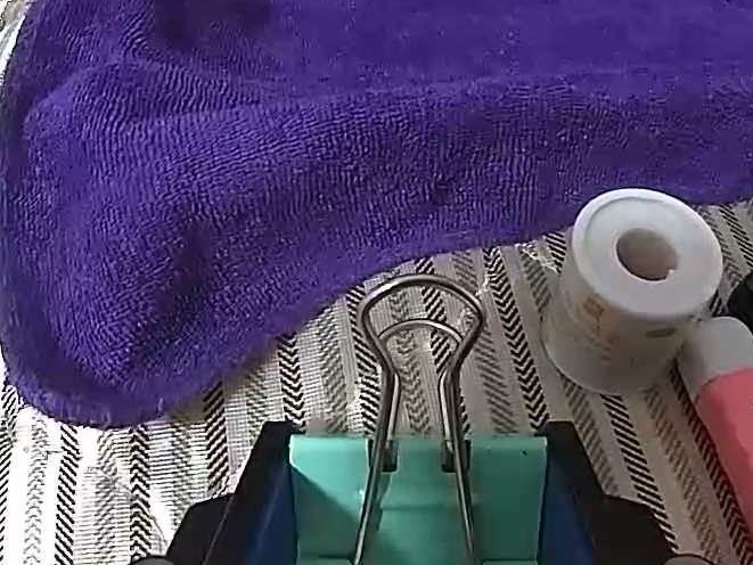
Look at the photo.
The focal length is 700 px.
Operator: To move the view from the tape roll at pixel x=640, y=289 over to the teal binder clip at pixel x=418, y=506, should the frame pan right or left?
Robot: left
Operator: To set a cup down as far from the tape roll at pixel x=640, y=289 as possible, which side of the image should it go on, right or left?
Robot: left
